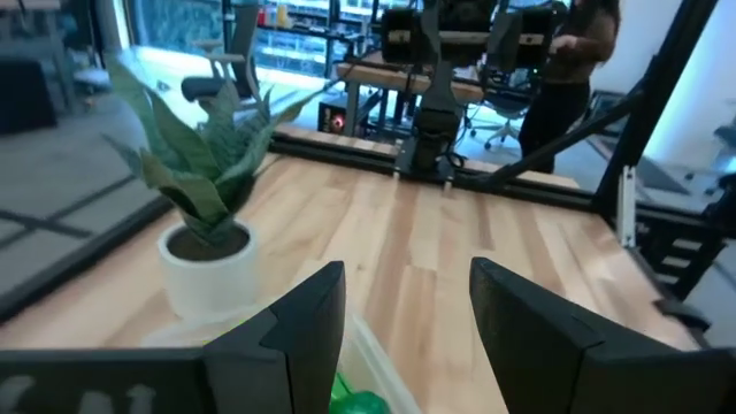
the white pot at (213, 288) gripper-relative location: 17 centimeters to the left, 14 centimeters down and 22 centimeters forward.
